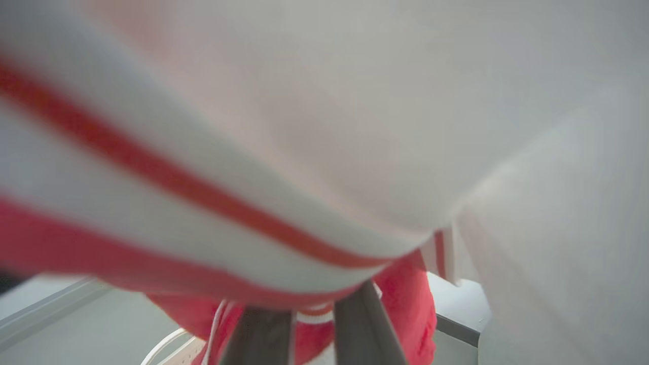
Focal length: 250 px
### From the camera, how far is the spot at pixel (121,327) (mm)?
roughly 537 mm

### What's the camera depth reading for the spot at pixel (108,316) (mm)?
roughly 560 mm

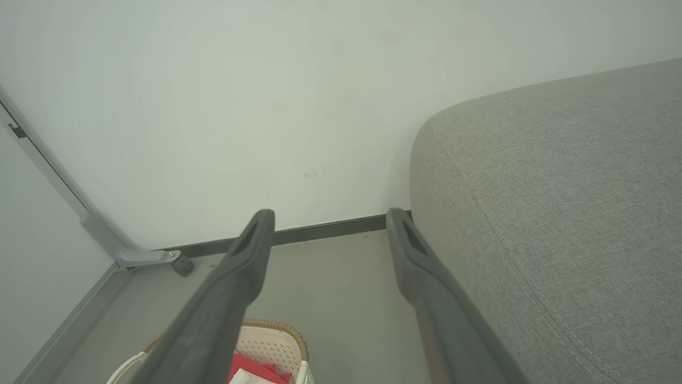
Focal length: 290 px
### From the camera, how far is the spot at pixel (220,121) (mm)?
roughly 605 mm

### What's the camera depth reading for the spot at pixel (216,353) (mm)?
roughly 60 mm

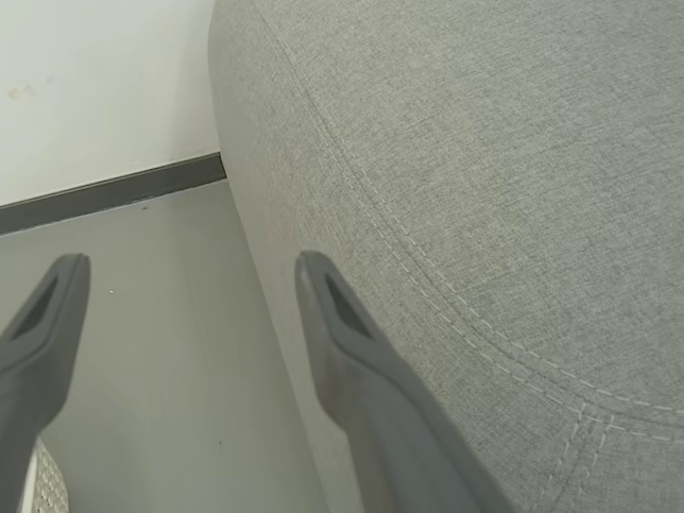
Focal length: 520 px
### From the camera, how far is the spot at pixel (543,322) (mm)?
roughly 189 mm

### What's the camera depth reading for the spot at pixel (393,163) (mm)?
roughly 241 mm

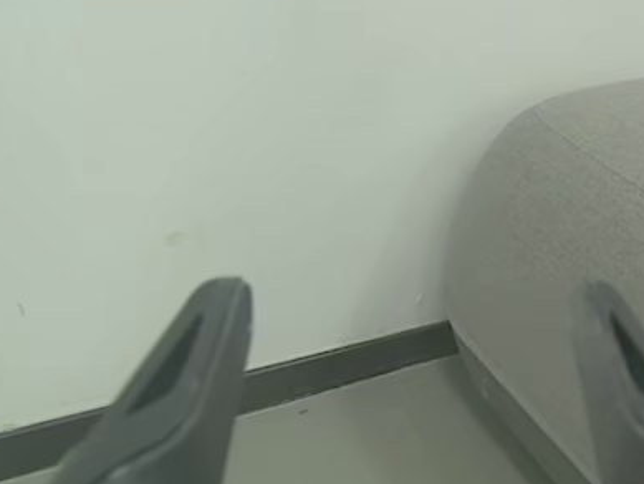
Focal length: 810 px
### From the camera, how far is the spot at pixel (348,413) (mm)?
roughly 771 mm

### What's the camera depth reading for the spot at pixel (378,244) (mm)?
roughly 736 mm

